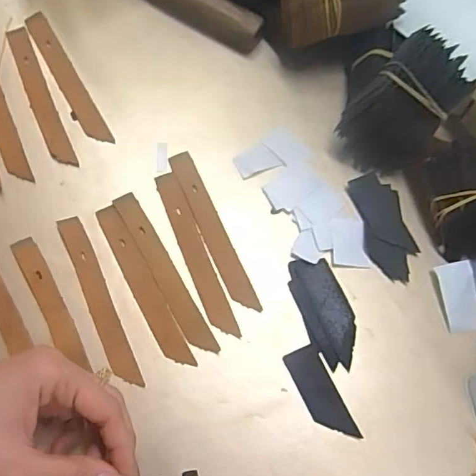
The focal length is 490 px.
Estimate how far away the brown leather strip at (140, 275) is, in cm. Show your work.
Edges: (103, 209), (183, 364)
Physical size ≈ 12.1 cm
Apparent size = √((183 − 103)² + (364 − 209)²) = 174 px
Depth = focal length × physical size ÷ apparent size = 490 × 12.1 ÷ 174 = 34.1 cm
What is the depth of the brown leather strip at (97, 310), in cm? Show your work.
Edges: (67, 218), (130, 383)
Physical size ≈ 12.0 cm
Apparent size = √((130 − 67)² + (383 − 218)²) = 177 px
Depth = focal length × physical size ÷ apparent size = 490 × 12.0 ÷ 177 = 33.2 cm
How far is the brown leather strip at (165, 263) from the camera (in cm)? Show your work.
Edges: (121, 196), (208, 351)
Physical size ≈ 12.2 cm
Apparent size = √((208 − 121)² + (351 − 196)²) = 178 px
Depth = focal length × physical size ÷ apparent size = 490 × 12.2 ÷ 178 = 33.6 cm
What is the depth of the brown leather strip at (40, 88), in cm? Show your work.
Edges: (13, 29), (66, 164)
Physical size ≈ 11.0 cm
Apparent size = √((66 − 13)² + (164 − 29)²) = 145 px
Depth = focal length × physical size ÷ apparent size = 490 × 11.0 ÷ 145 = 37.2 cm
